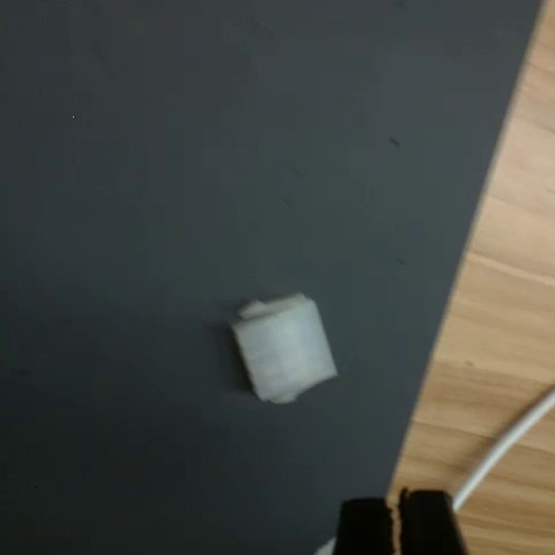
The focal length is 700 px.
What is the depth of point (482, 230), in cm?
24.8
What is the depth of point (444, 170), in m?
0.24
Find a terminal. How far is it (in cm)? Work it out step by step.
Location: (283, 347)
Endpoints: (268, 299), (300, 395)
Span in pixels = √((300 - 268)² + (395 - 299)²) = 101 px
Physical span ≈ 3.2 cm
Distance from the camera = focal length × physical span / span in pixels = 700 × 3.2 / 101 = 22.2 cm
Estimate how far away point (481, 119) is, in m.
0.24
